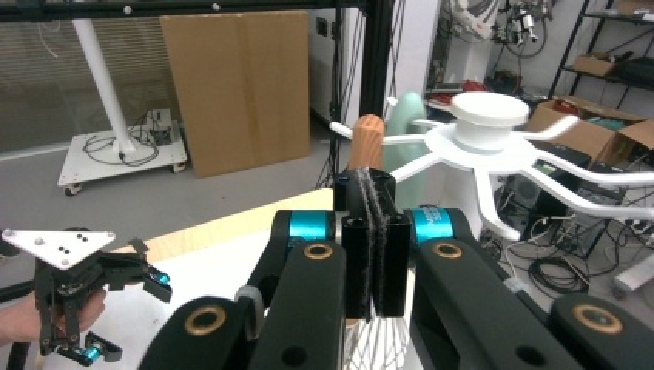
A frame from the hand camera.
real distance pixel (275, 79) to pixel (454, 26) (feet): 5.1
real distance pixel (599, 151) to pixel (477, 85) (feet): 3.5
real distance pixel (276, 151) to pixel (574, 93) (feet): 7.8
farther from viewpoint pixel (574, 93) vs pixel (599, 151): pixel (574, 93)
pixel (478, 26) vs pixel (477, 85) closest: pixel (478, 26)
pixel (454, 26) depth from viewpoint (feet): 8.5
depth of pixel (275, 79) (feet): 6.3
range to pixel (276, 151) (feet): 7.1
